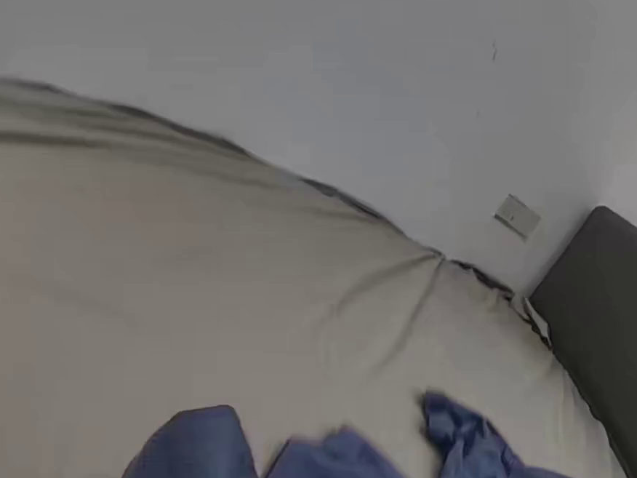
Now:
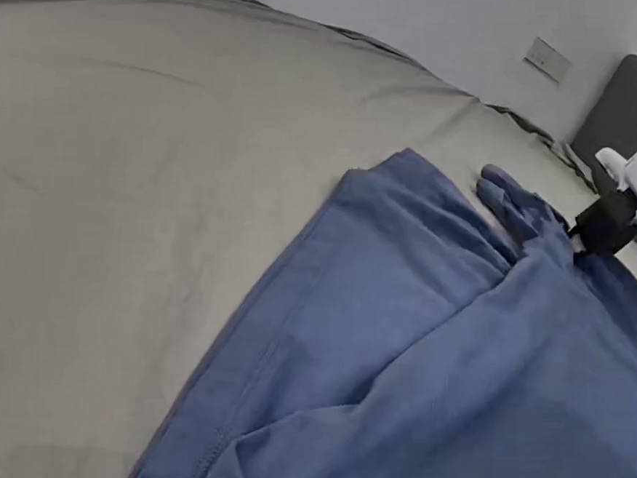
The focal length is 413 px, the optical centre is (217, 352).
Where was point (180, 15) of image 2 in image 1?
[158, 185]
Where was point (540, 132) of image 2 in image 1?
[501, 287]
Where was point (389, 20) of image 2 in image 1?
[365, 177]
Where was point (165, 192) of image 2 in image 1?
out of view
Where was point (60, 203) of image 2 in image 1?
out of view
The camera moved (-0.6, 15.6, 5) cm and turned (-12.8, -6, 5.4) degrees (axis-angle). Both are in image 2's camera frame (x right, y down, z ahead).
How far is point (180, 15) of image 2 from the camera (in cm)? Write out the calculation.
In image 1: (158, 185)
Lens distortion: too large to triangulate
Depth by eye ~ 56.1 cm
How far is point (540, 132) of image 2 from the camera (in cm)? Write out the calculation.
In image 1: (501, 287)
Lens distortion: too large to triangulate
Depth by eye ~ 97.9 cm
